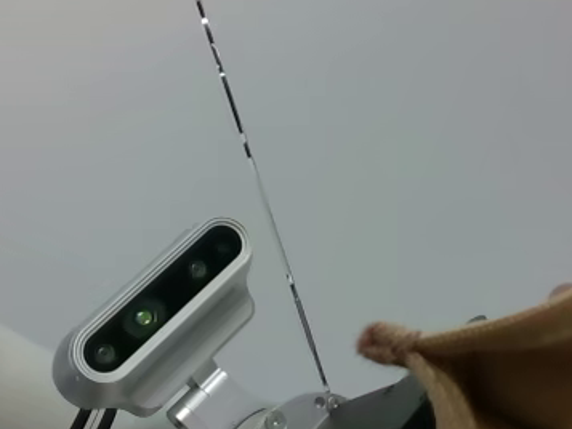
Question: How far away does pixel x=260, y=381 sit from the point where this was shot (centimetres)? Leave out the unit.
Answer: 80.1

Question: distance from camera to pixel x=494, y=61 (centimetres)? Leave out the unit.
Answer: 83.6

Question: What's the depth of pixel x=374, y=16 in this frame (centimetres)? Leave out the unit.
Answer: 82.2

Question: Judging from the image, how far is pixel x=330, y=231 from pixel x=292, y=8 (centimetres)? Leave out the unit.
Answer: 18.7

